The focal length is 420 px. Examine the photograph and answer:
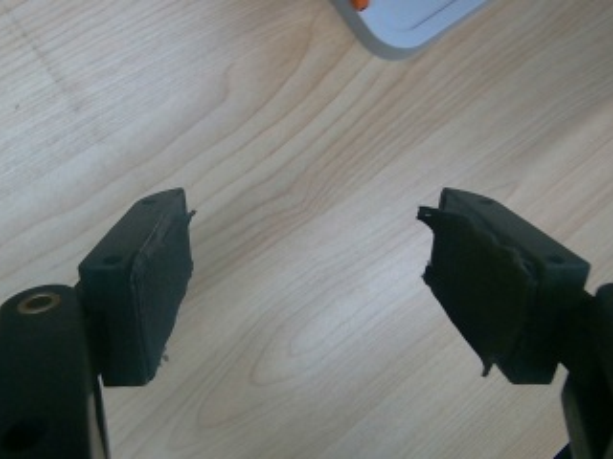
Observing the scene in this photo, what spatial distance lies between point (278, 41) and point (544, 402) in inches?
9.20

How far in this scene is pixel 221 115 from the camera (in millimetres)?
200

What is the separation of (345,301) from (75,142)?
0.146 m

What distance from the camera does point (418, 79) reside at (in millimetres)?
227

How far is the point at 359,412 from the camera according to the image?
0.657ft

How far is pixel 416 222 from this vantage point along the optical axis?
21.8 cm

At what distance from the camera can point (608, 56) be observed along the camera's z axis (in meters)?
0.258

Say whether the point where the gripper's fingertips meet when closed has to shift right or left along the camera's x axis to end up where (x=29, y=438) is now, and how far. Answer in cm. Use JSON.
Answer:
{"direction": "left", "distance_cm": 3.2}

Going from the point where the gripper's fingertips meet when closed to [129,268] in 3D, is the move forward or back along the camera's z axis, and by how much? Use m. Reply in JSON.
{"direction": "back", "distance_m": 0.035}

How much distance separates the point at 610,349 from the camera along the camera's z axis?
2.53 inches

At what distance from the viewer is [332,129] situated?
212 millimetres

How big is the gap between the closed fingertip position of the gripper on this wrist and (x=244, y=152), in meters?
0.103

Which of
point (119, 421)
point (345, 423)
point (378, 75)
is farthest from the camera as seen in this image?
point (378, 75)

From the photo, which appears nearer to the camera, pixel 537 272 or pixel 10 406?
pixel 10 406

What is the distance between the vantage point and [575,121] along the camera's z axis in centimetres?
24.8

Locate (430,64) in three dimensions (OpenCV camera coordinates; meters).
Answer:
(0.067, -0.090, 0.229)

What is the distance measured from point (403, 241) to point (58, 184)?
0.544 feet

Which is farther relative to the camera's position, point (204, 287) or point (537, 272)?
point (204, 287)

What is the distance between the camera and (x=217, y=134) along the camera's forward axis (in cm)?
19.8

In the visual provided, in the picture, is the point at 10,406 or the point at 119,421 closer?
the point at 10,406

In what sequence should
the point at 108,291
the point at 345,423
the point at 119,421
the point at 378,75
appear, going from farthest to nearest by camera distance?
the point at 378,75, the point at 345,423, the point at 119,421, the point at 108,291

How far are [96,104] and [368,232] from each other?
0.470ft

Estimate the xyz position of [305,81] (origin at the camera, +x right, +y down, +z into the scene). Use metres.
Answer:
(-0.001, -0.075, 0.211)

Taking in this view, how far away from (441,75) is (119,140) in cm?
17.1

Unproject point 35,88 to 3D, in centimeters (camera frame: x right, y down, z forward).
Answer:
(-12.3, -6.4, 18.1)

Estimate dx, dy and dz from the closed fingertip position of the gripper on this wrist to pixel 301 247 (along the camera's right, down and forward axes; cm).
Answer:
(-0.1, 1.3, 9.4)

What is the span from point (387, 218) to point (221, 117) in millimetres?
97
